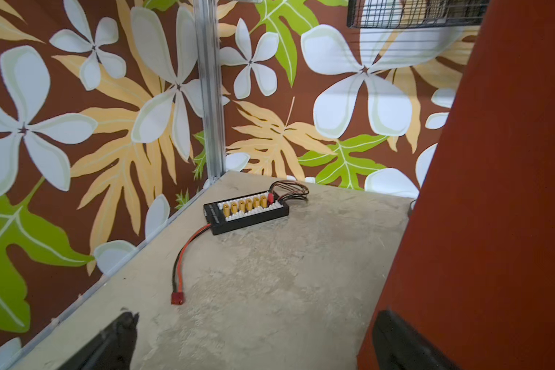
### Which side of the fingers is the connector board at column 246, row 213 on, and how far over? Use a full sentence.
Centering the tool tip on the connector board at column 246, row 213 calls for a sideways translation of 23 millimetres left.

### Estimate how far from the lens the connector board at column 246, row 213 is. Use a full sentence.
The range from the camera to the connector board at column 246, row 213 is 412 millimetres.

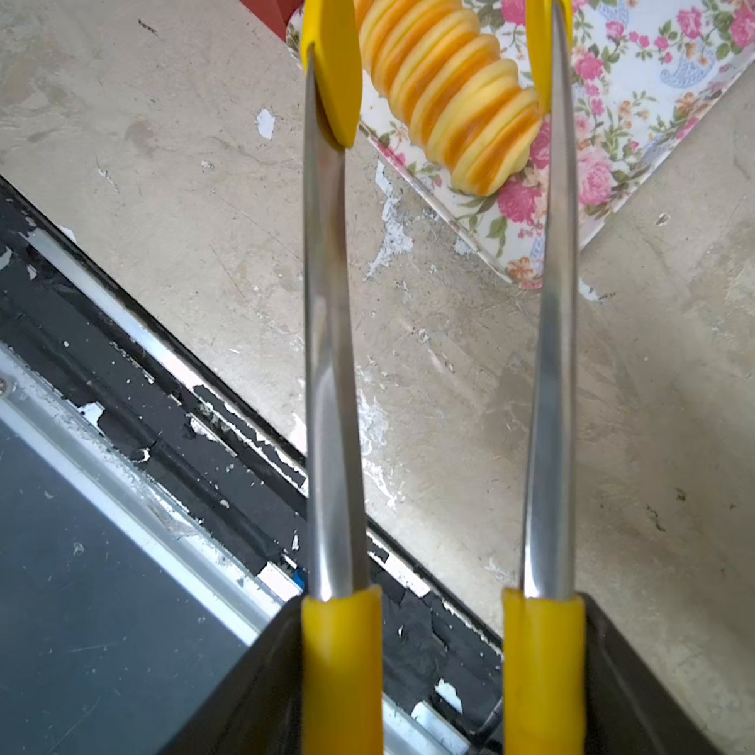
### Which side of the fingers is the tray at column 653, row 97 on, and how far over? Use a full sentence.
Centering the tool tip on the tray at column 653, row 97 calls for a sideways translation of 137 millimetres right.

### Estimate how far from the lens the loaf at column 443, row 90 is. Use a full sentence.
The range from the camera to the loaf at column 443, row 90 is 223 millimetres.

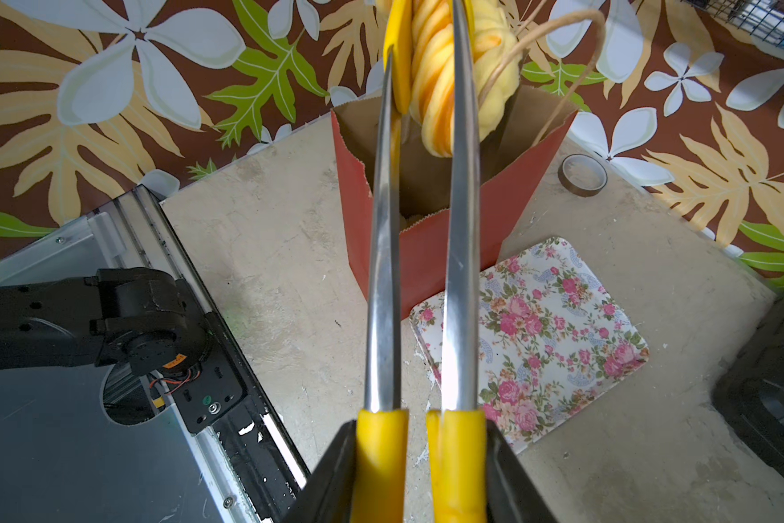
### Which side of the fingers is the bare floral tray at column 544, row 333 on, and how far over? Use a full sentence.
Centering the tool tip on the bare floral tray at column 544, row 333 calls for a sideways translation of 187 millimetres right.

### Estimate how far from the lens the bare floral tray at column 544, row 333 is. Use a full sentence.
The range from the camera to the bare floral tray at column 544, row 333 is 441 millimetres.

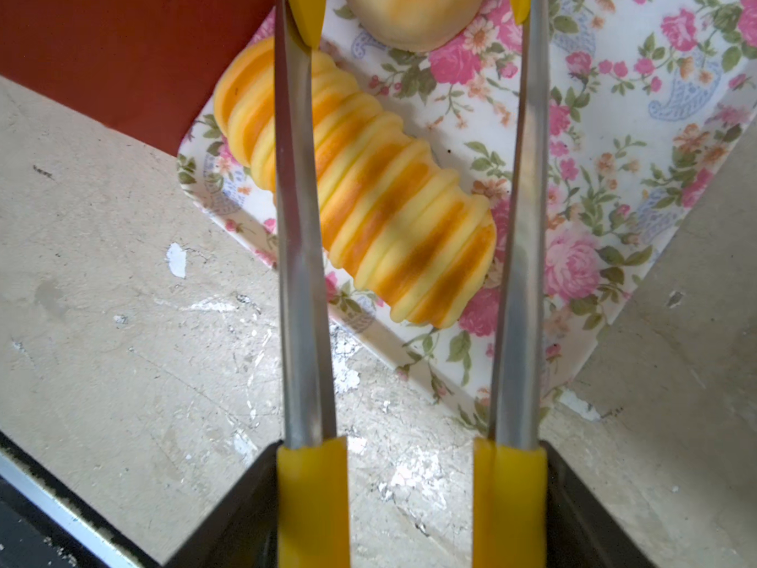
### Which side of the fingers is the ridged loaf on, and how far over? Use a full sentence.
Centering the tool tip on the ridged loaf calls for a sideways translation of 10 millimetres left.

### Estimate how far from the lens the floral tray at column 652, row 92 is. Use a full sentence.
The range from the camera to the floral tray is 183 millimetres.

